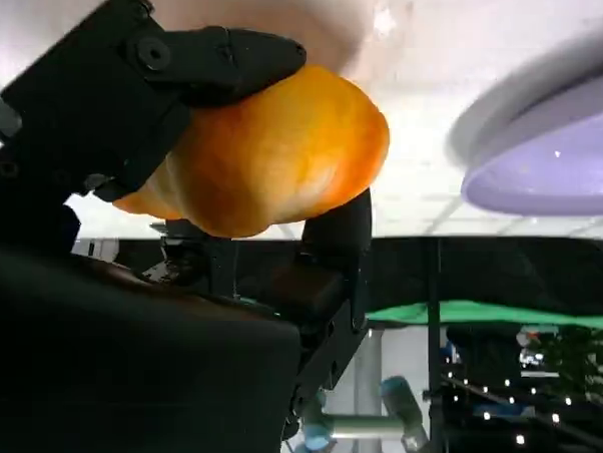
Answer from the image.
Q: Work out how far the spot at pixel (538, 266) is from the spot at pixel (432, 196). (Unit: inches) Roughly is fine.
A: That's roughly 25 inches.
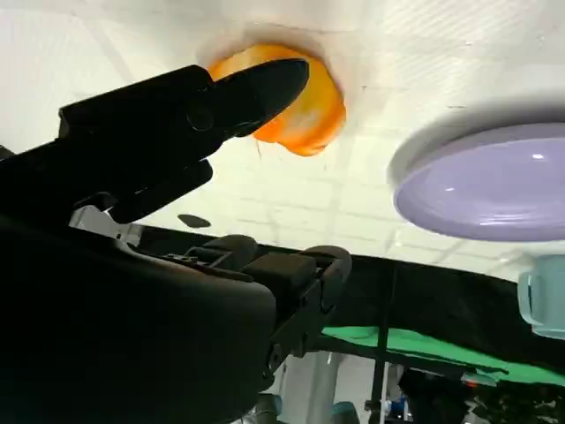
Q: Work out how far the spot at pixel (414, 308) is from the spot at pixel (552, 169). (Unit: inches) Roughly is fine.
A: That's roughly 27 inches.
